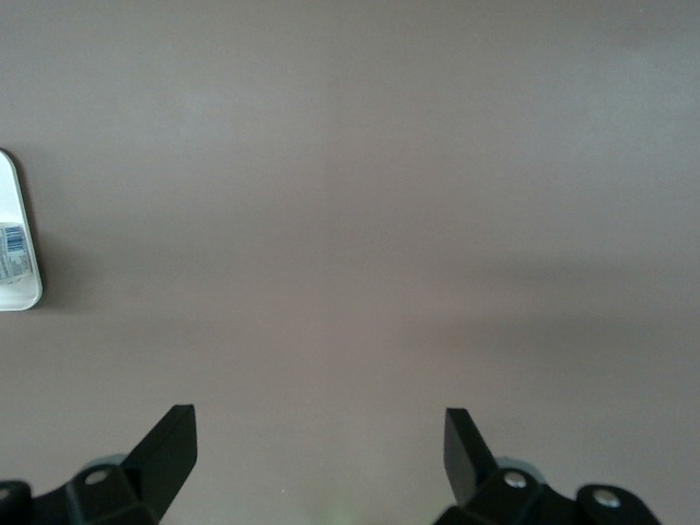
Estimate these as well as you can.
<question>checking depth order, pixel [42, 363] or pixel [342, 105] nearer the camera?
A) pixel [42, 363]
B) pixel [342, 105]</question>
<answer>B) pixel [342, 105]</answer>
<question>I want to know how far pixel [289, 463] is from the camera.
A) 42.0 in
B) 24.8 in
C) 71.1 in
D) 120.5 in</question>
<answer>B) 24.8 in</answer>
<question>From where this photo was taken, how far away is pixel [95, 16]?
A) 12.6 in
B) 19.8 in
C) 31.2 in
D) 8.0 in</question>
<answer>B) 19.8 in</answer>
<question>what is distance of pixel [160, 123] to the camera
A) 10.5 in
B) 20.8 in</question>
<answer>B) 20.8 in</answer>
<question>Guess how far pixel [557, 324] is from the lens.
A) 22.2 in
B) 12.4 in
C) 39.7 in
D) 71.0 in</question>
<answer>A) 22.2 in</answer>
<question>Tell me how far into the scene pixel [151, 246] sits, measured from the camera.
A) 22.2 in
B) 33.2 in
C) 49.5 in</question>
<answer>A) 22.2 in</answer>
